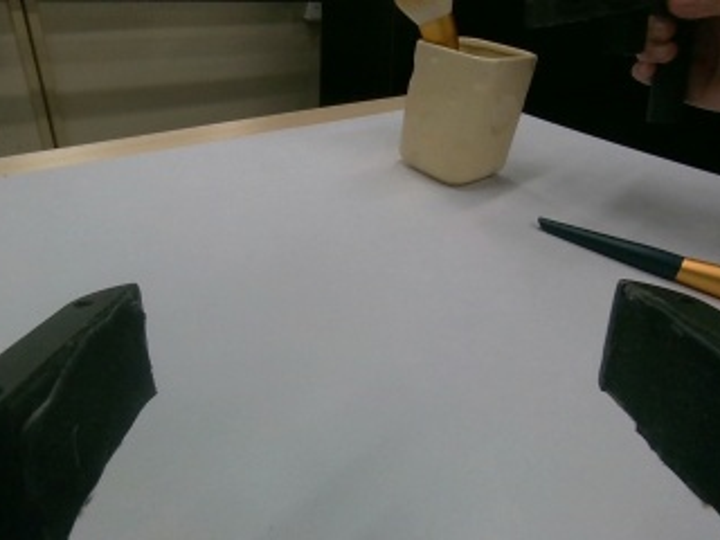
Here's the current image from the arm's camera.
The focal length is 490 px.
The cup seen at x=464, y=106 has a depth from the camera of 39 centimeters.
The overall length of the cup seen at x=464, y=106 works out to 14 centimeters.
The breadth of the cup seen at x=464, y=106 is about 10 centimeters.
